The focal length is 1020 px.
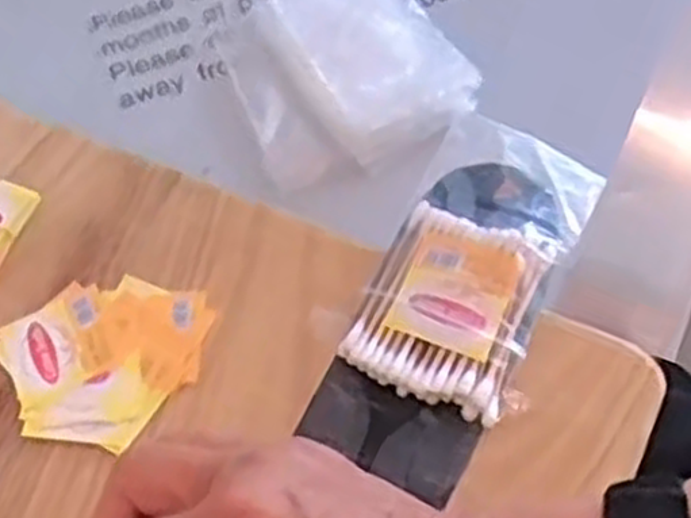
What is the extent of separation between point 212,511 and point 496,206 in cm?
17.3

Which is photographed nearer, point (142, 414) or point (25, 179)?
point (142, 414)

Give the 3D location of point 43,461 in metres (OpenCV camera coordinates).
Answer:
(-0.110, 0.074, 0.368)

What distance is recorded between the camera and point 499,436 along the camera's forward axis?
0.368 m

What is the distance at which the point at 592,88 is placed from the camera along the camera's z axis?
0.584m

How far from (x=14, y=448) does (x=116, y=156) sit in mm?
133

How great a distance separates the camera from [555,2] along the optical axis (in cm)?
57.0

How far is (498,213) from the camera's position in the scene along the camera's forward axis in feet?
1.319

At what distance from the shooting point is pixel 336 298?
39.8cm

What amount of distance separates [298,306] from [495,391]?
8.2 cm

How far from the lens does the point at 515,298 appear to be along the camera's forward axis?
1.268ft

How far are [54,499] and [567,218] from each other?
0.727 feet

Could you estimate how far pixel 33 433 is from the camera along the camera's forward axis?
0.373 m

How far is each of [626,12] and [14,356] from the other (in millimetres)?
387

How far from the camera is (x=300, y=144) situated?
0.496 metres

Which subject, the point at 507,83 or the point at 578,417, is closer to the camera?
the point at 578,417

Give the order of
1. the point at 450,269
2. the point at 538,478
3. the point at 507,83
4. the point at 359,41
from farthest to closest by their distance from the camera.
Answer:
the point at 507,83 → the point at 359,41 → the point at 450,269 → the point at 538,478

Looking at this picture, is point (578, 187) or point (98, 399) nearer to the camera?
point (98, 399)

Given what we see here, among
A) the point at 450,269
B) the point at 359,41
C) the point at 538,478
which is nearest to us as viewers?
the point at 538,478

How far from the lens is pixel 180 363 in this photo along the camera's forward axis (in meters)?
0.388

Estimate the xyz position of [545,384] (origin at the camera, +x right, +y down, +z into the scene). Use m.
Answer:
(0.073, 0.046, 0.381)

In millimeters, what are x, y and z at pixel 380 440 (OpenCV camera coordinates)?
(13, 65, 371)

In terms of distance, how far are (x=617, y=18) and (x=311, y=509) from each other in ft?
1.268
